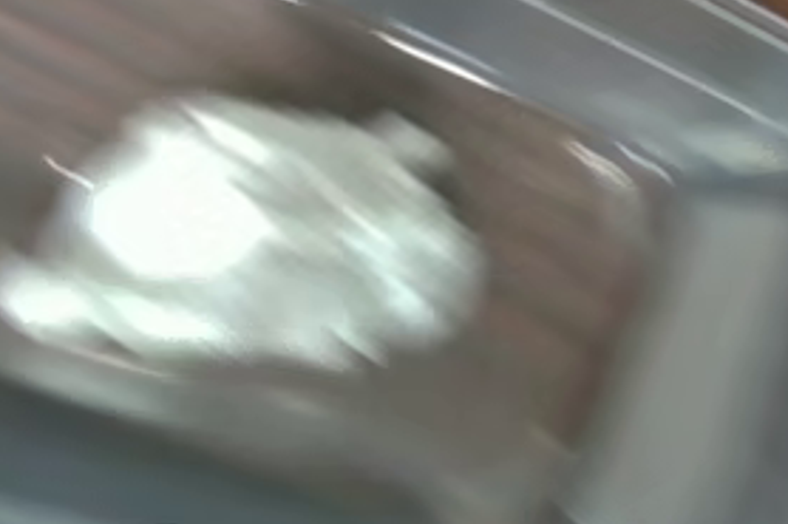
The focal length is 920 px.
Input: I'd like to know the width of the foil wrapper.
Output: 6.3 centimeters
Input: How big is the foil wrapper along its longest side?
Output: 10.3 centimeters
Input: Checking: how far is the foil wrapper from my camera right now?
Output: 22.4 centimeters
